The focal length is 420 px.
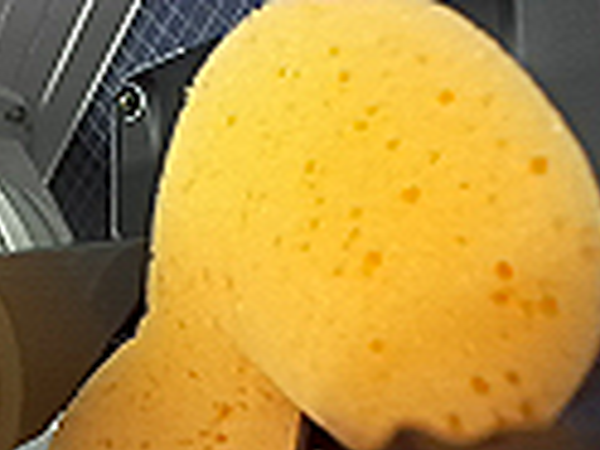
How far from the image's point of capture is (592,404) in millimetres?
572

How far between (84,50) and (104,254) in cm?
100.6

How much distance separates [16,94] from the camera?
34.99 inches

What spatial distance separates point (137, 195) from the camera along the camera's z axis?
62.7 cm

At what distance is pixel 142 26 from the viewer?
97.7 cm

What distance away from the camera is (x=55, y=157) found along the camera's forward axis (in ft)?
3.443

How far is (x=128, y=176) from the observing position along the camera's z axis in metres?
0.638

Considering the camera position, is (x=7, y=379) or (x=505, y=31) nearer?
(x=7, y=379)

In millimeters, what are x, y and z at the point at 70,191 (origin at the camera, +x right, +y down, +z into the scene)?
(-601, -89, 1068)

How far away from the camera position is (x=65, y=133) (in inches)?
40.94

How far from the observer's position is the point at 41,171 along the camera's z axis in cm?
104.7

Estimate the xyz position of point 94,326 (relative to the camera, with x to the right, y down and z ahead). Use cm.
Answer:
(-8.9, 4.4, 17.7)

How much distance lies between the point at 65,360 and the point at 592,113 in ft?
1.416

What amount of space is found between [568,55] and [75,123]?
3.454 ft

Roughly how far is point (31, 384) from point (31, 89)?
101.7 centimetres

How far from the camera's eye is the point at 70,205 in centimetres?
107.0

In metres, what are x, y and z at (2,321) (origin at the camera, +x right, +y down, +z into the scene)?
(-0.095, 0.031, 0.128)

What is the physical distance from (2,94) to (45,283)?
0.929 m

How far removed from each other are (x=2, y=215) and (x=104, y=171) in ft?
1.367
